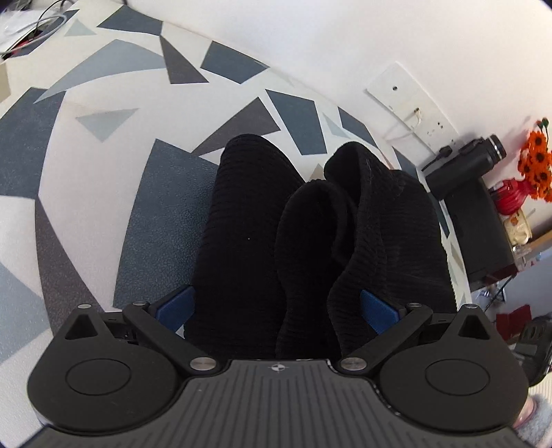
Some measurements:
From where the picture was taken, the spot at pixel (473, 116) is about 0.46 m away.
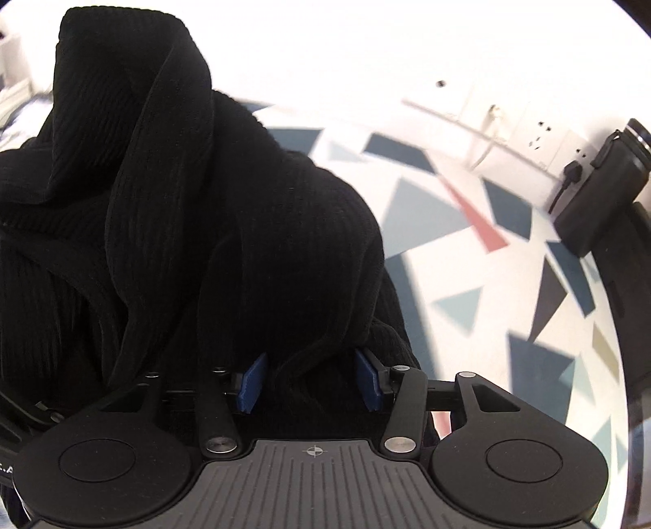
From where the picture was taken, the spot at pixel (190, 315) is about 0.11 m away.
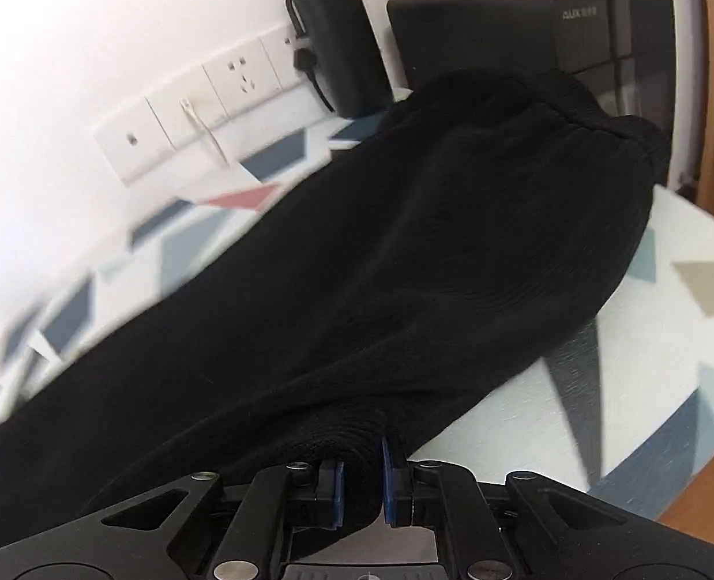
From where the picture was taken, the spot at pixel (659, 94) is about 0.46 m away.
